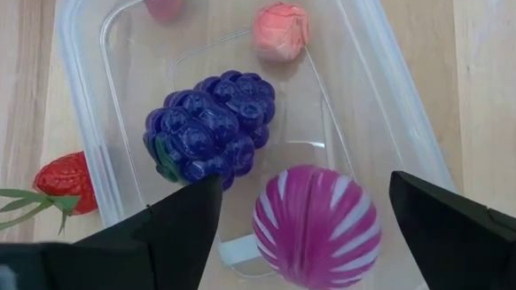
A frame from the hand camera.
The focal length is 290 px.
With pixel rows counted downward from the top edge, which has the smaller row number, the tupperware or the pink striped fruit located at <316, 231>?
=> the tupperware
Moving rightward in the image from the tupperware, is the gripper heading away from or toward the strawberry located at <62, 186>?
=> away from
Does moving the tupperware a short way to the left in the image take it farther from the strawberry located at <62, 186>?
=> no
